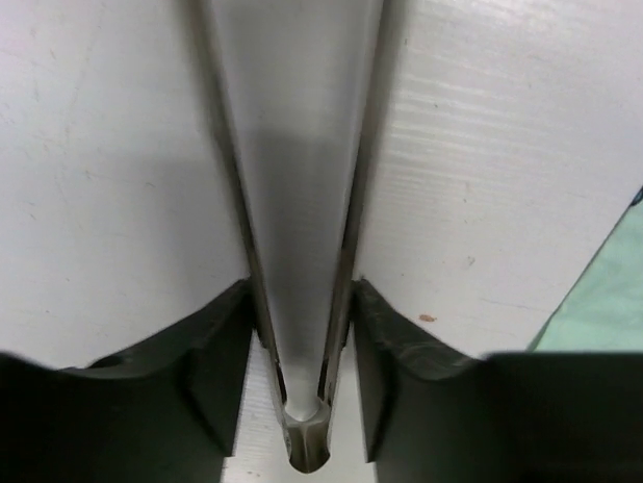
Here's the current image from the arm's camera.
Where along the depth axis is the point at (290, 74), counting from the camera? Tell me briefly.

Around 11.0cm.

I'd like the distance from the camera to the point at (239, 48). Tell me briefly.

Its depth is about 10.6cm.

What's the distance from my viewpoint to the point at (83, 361)? Tell me briefly.

That's 17.4cm.

In this photo, does the point at (258, 218) lie less than 6.3cm from the point the shot was taken from? True or false?

False

In this picture, how far from the camera is the point at (491, 256)? Tell me briefly.

14.3cm, roughly.

Camera distance of the point at (380, 263)? Tell me briefly.

14.5cm from the camera.

How far off is the point at (83, 361) from the point at (258, 218)? Tell me briefly.

The distance is about 10.9cm.

Need depth of the point at (52, 365) from the camera. Tell me briefly.

I'd say 17.6cm.

